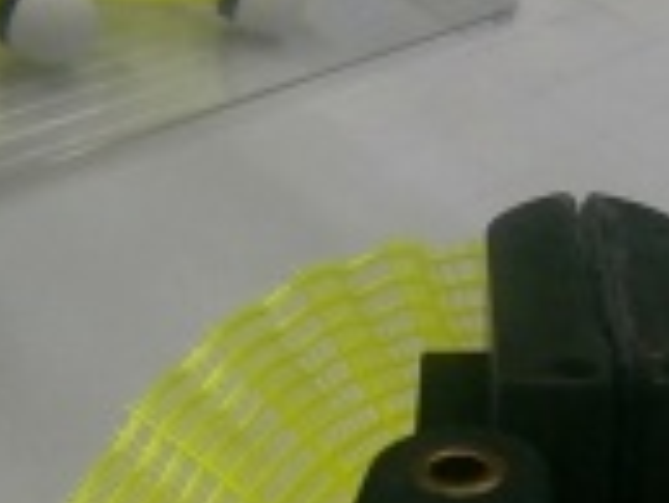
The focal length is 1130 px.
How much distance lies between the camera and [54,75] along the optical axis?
0.291 m

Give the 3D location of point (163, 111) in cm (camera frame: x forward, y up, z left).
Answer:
(32.5, 3.9, 4.6)

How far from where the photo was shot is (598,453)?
0.263ft

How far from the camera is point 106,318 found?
0.268 metres

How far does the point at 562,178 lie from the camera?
1.074 ft

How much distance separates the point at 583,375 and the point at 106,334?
0.642 ft

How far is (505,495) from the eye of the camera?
70 millimetres

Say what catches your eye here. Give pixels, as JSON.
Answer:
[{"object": "yellow shuttlecock", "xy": [261, 422]}]

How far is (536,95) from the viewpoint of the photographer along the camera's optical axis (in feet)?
1.193

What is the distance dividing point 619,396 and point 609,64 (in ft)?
1.056

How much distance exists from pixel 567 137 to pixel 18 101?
0.159 m

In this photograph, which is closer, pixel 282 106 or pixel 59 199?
pixel 59 199

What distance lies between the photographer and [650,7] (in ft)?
1.380

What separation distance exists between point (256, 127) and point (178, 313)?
0.270 feet

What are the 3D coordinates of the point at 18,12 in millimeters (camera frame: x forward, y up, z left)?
(271, 55, 71)

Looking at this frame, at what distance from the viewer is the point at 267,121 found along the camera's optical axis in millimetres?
337
